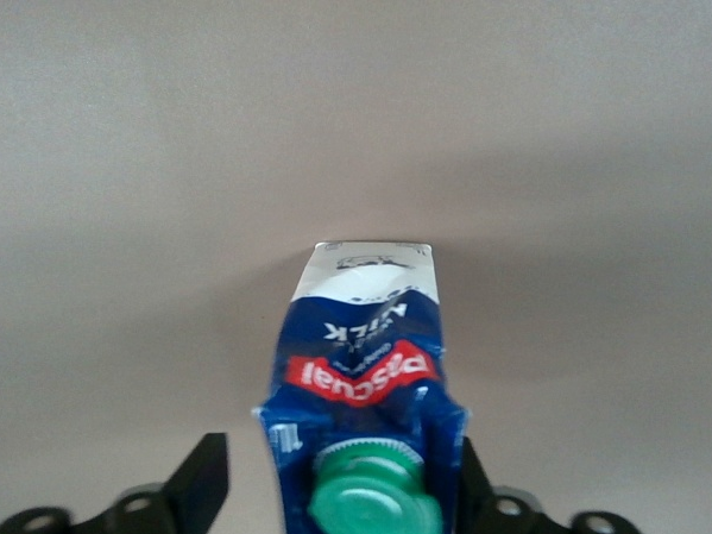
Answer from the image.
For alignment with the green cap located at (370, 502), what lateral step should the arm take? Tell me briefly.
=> Around 1.0 centimetres right.
